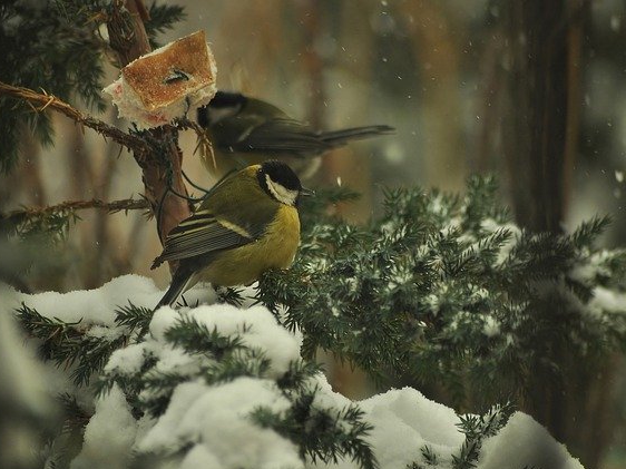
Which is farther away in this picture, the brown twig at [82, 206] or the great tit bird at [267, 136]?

The great tit bird.

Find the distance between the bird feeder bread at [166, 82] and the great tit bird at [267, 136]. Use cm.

37.8 cm.

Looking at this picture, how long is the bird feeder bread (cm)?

6.1 cm.

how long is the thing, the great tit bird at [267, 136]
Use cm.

15.9 cm.

